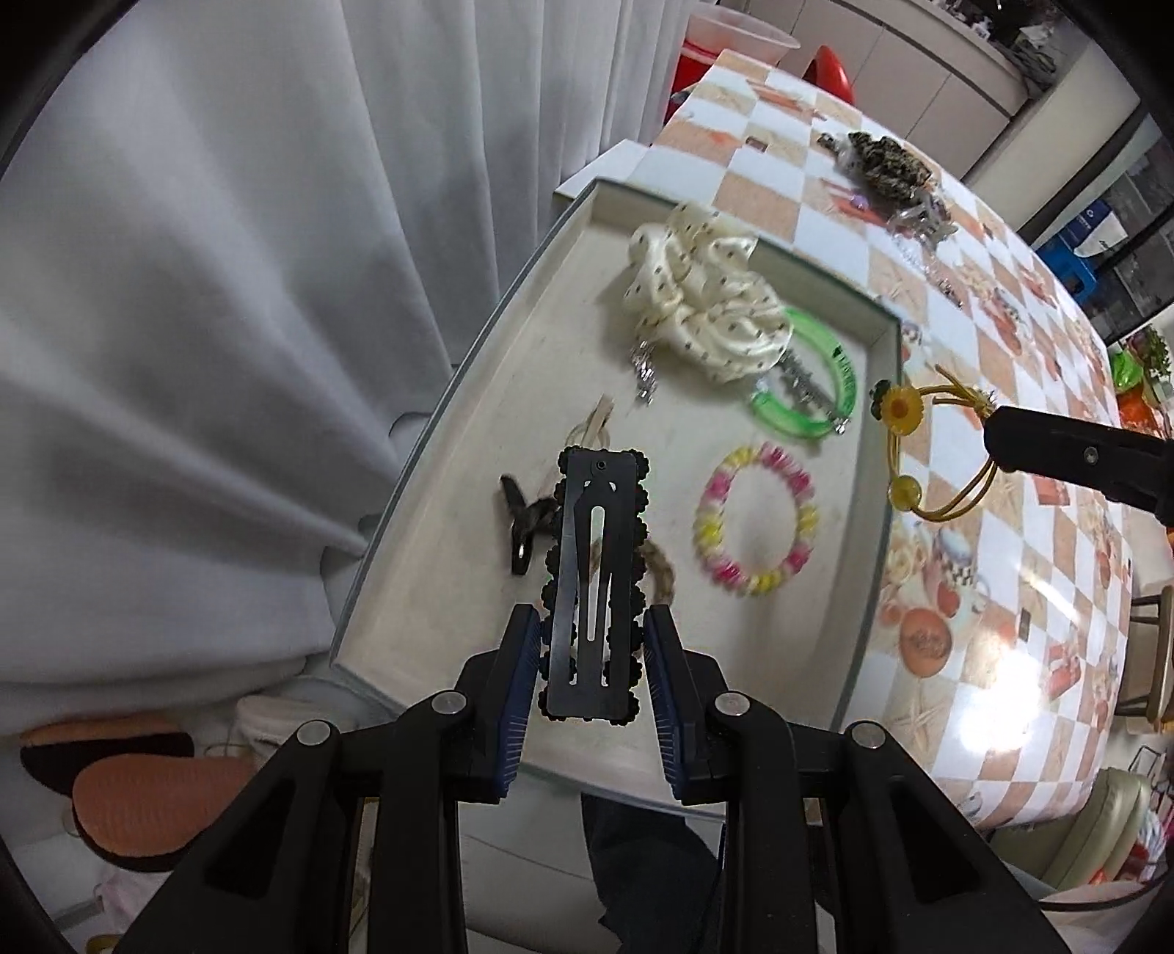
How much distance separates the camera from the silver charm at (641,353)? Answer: 22.3 centimeters
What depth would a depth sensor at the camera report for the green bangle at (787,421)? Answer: 22.3 centimeters
